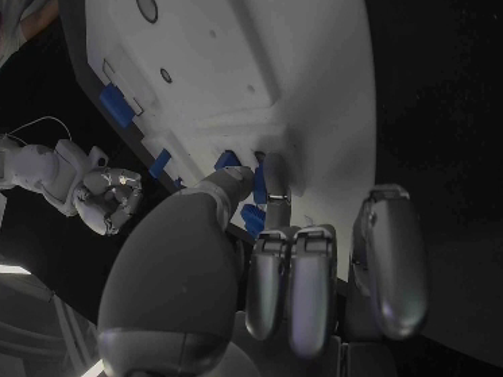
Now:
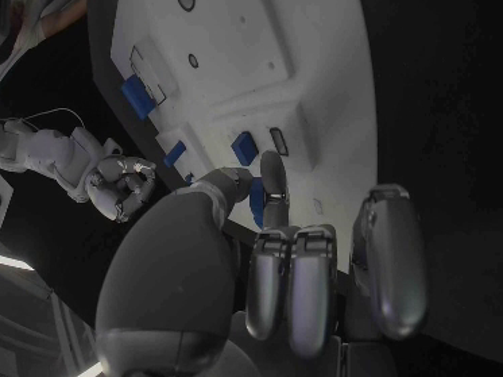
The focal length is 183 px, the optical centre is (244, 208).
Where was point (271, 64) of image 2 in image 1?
[251, 87]
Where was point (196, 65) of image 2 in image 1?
[169, 80]
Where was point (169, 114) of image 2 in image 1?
[151, 120]
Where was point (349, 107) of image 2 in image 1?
[345, 135]
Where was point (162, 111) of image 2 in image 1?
[144, 118]
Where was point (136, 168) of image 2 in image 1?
[121, 180]
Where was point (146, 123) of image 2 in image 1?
[130, 129]
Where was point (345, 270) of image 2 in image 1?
[343, 276]
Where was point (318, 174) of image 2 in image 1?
[310, 195]
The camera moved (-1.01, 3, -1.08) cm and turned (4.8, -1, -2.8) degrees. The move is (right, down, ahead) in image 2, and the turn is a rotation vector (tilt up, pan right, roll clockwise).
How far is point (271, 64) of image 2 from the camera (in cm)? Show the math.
Same point in image 1: (251, 87)
Lens distortion: too large to triangulate
Depth by eye ≈ 10.3 cm
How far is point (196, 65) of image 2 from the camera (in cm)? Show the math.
Same point in image 1: (169, 80)
Lens distortion: too large to triangulate
Depth by eye ≈ 14.4 cm
